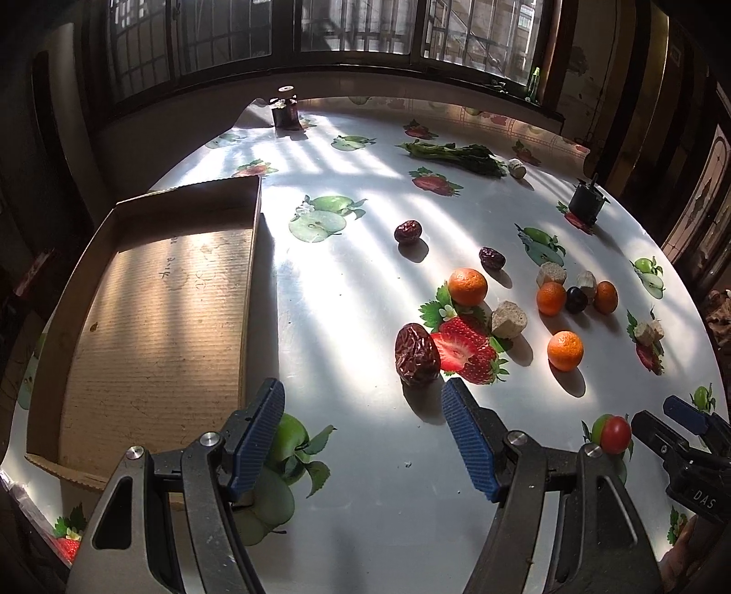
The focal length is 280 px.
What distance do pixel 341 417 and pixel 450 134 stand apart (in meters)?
0.624

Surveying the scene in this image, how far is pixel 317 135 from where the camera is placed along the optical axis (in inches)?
18.56

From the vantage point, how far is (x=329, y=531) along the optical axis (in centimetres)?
11.9

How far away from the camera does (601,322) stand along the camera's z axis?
224 mm

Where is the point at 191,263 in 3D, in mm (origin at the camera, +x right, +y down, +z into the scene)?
(-166, -42, 230)

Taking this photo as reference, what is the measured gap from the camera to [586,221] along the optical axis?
1.168 feet

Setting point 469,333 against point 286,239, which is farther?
point 286,239

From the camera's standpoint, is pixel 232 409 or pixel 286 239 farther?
pixel 286 239

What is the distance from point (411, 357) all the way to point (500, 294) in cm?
12.6

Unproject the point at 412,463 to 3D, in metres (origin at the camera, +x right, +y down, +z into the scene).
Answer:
(0.029, 0.093, 0.147)

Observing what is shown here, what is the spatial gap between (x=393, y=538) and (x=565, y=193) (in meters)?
0.613

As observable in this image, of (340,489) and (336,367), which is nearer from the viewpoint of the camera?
(340,489)

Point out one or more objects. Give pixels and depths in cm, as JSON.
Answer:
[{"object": "cardboard tray", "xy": [150, 320], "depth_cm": 18.8}, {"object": "large date", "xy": [416, 354], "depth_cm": 16.7}]

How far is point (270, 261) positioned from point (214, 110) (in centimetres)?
135.1

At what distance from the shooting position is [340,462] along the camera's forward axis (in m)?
0.146

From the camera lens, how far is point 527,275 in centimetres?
25.5

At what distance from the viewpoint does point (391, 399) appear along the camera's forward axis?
0.566 feet

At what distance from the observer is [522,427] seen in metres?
0.160
